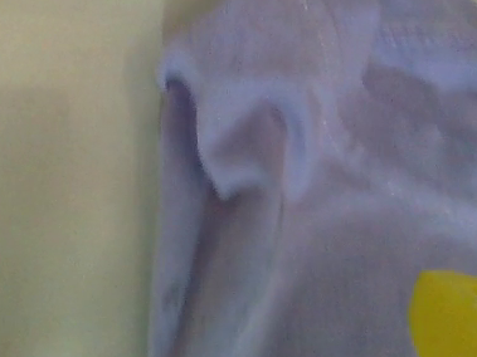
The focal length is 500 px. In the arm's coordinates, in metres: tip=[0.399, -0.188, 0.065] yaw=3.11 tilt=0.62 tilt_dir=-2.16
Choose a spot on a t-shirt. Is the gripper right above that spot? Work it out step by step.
T-shirt: at (356, 145)
Spot straight below the gripper: (148, 263)
Gap right in the picture: about 0.056 m
Gap up in the picture: about 0.029 m
Picture right, in the arm's axes = (cos(yaw), sin(yaw)) = (cos(3.11), sin(3.11)) = (-1.000, 0.032)
Picture up, in the arm's axes = (-sin(yaw), cos(yaw)) = (-0.032, -1.000)
Move = gap right * picture right + gap up * picture up = 0.056 * (-1.000, 0.032) + 0.029 * (-0.032, -1.000) = (-0.057, -0.027) m
New position = tip + move = (0.399, -0.188) + (-0.057, -0.027) = (0.342, -0.215) m
Length of the move = sqrt((-0.057)^2 + (-0.027)^2) = 0.063 m
Lined up (within 0.02 m)? 0.063 >= 0.02, so no
